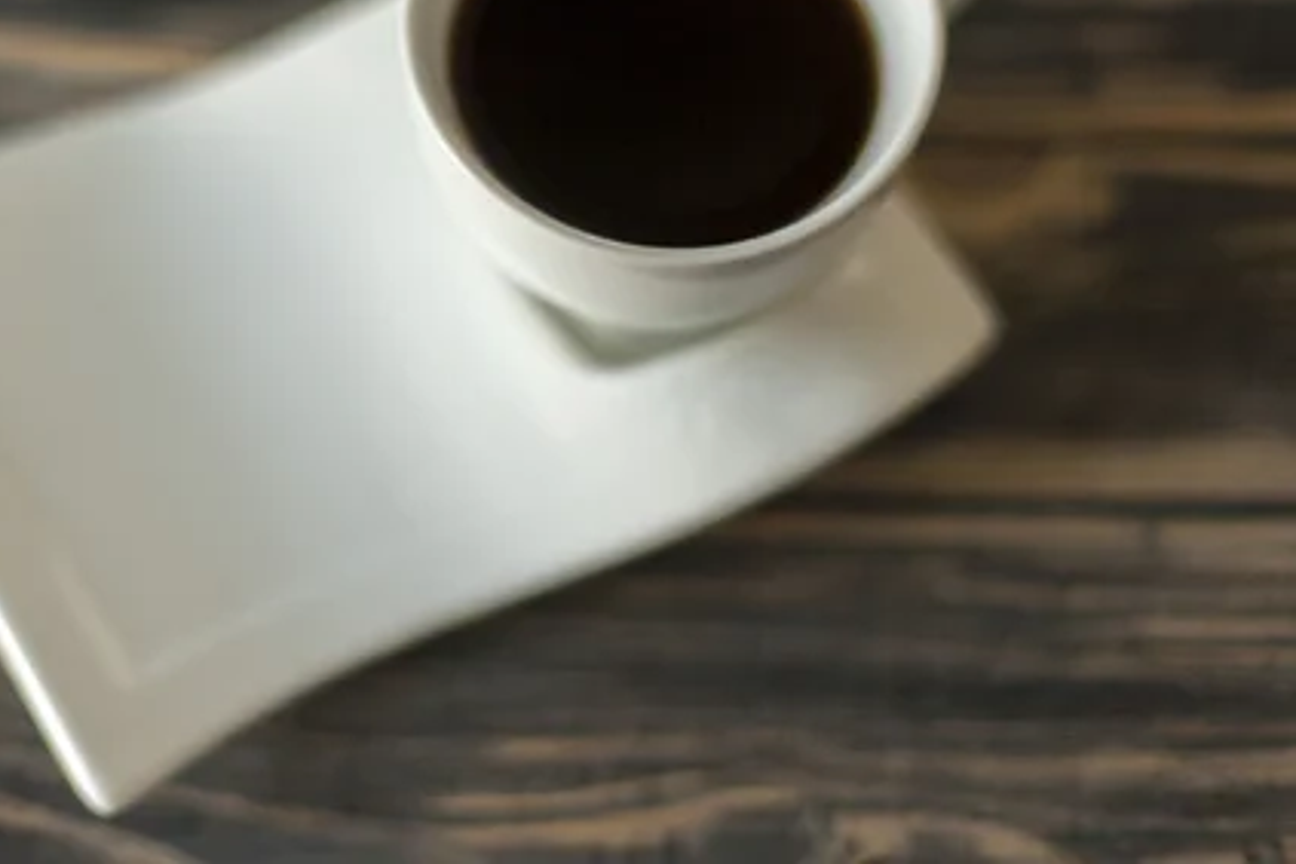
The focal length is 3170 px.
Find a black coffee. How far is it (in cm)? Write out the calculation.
Pixel: (663, 65)
Endpoints: (454, 22), (871, 111)
Size in pixels = √((871 - 454)² + (111 - 22)²) = 426 px
Actual size ≈ 6.6 cm
Distance from the camera = focal length × actual size / size in pixels = 3170 × 6.6 / 426 = 49.1 cm
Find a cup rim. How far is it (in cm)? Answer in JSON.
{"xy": [715, 249], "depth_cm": 45.2}
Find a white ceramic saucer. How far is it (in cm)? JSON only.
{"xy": [301, 390], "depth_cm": 50.8}
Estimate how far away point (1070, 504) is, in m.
0.518
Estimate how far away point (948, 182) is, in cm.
53.9
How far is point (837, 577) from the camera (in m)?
0.514
